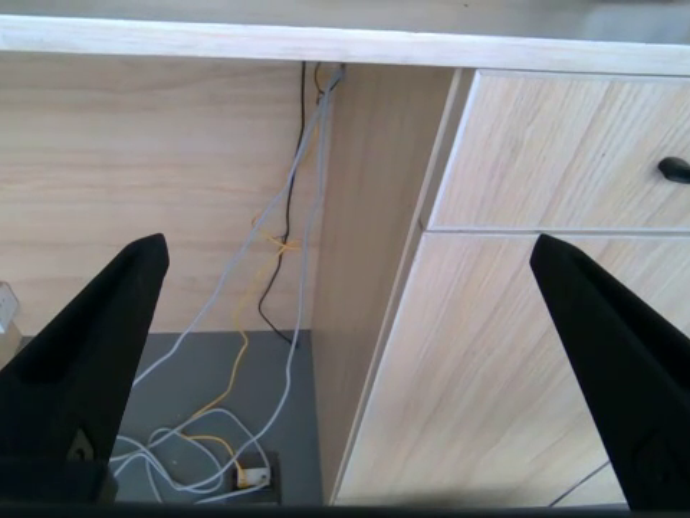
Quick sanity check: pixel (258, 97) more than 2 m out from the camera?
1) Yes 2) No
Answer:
2
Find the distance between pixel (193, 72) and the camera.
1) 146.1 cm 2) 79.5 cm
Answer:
2
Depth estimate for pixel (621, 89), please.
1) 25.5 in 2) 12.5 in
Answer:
2
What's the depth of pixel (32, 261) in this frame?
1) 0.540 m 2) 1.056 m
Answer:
2
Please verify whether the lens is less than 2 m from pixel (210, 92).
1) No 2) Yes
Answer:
2
